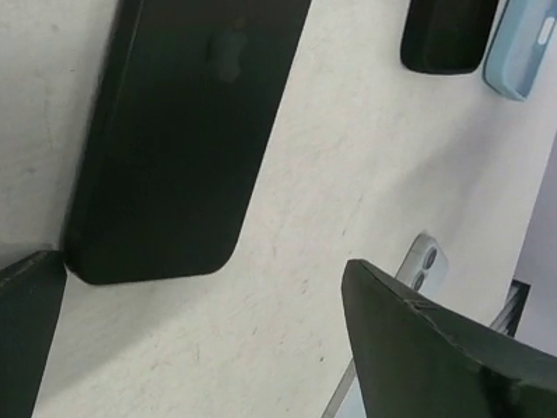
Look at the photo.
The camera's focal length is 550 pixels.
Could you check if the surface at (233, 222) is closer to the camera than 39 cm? yes
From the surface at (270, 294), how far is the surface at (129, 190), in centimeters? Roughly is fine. 11 cm
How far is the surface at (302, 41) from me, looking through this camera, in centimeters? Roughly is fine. 20 cm
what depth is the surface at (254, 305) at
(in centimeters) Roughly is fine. 24 cm
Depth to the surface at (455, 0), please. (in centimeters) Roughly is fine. 27 cm
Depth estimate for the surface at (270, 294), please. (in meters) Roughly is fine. 0.25 m
